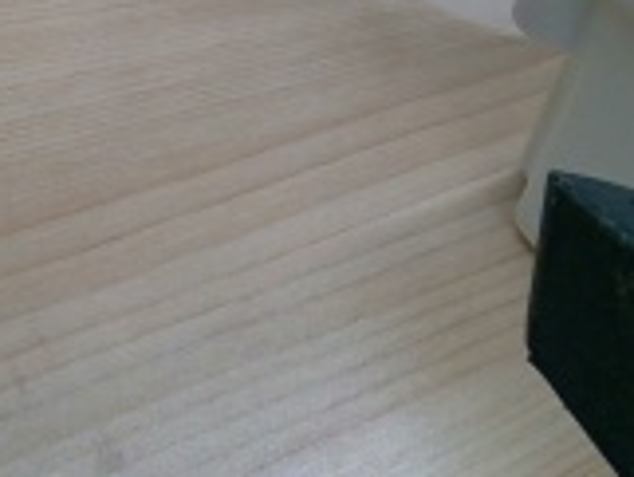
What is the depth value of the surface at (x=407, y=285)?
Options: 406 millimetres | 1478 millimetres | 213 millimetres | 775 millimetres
213 millimetres

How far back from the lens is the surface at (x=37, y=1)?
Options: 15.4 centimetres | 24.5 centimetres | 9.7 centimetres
24.5 centimetres

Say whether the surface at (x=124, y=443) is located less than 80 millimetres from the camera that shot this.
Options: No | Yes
No

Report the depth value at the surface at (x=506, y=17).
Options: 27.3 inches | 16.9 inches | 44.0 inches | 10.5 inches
10.5 inches

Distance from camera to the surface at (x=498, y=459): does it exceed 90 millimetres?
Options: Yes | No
Yes

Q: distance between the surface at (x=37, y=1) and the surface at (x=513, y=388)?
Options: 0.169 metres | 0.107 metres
0.169 metres

